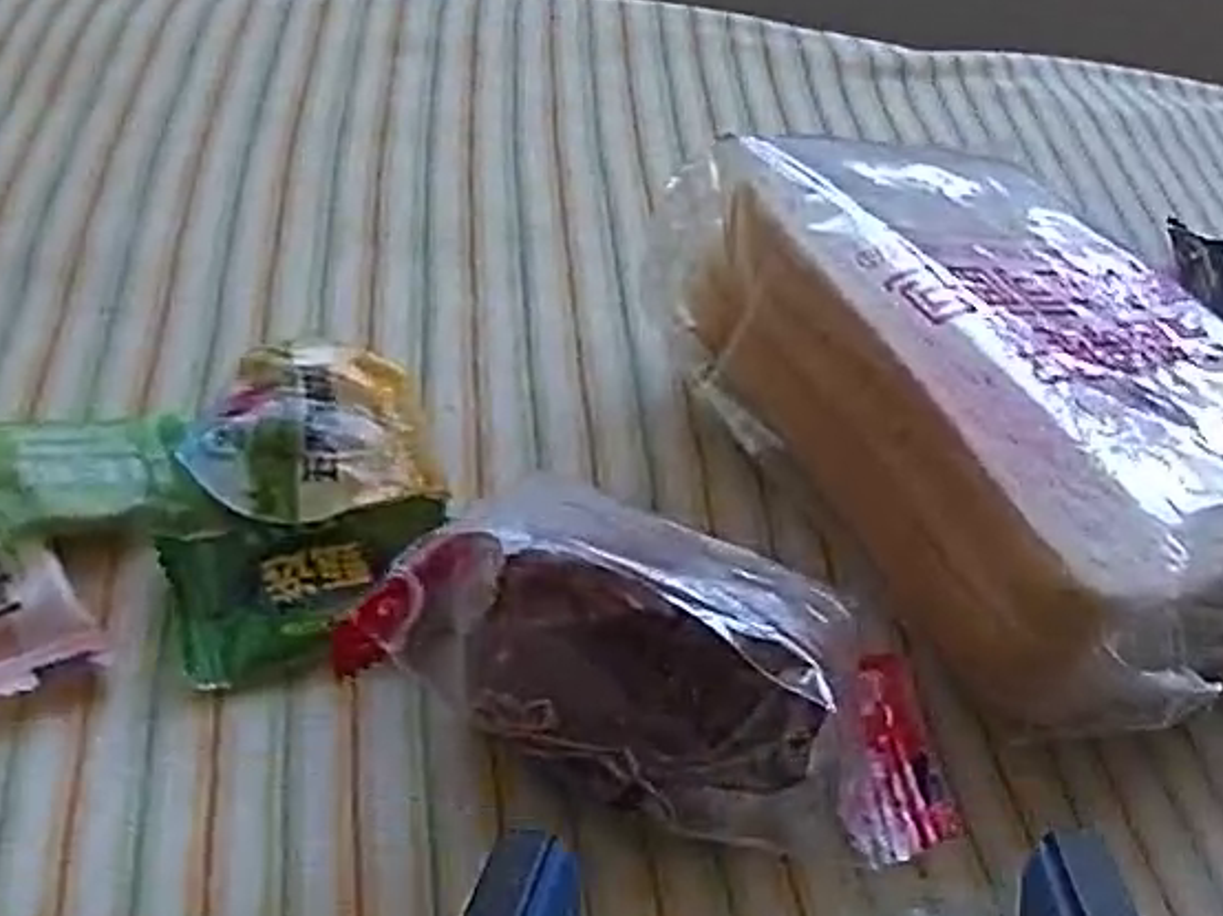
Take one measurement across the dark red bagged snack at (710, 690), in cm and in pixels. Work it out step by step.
Actual size ~ 6.7 cm
Opposite edges: (398, 567), (934, 778)
Apparent size = sqrt((934 - 398)**2 + (778 - 567)**2) = 576 px
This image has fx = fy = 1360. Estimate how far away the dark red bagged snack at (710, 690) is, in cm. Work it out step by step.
Depth = focal length * actual size / apparent size = 1360 * 6.7 / 576 = 15.8 cm
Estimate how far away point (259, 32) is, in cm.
28.0
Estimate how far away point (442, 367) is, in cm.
22.5
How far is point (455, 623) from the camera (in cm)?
15.6
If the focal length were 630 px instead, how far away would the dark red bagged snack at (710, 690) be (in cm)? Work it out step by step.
Depth = focal length * actual size / apparent size = 630 * 6.7 / 576 = 7.3 cm
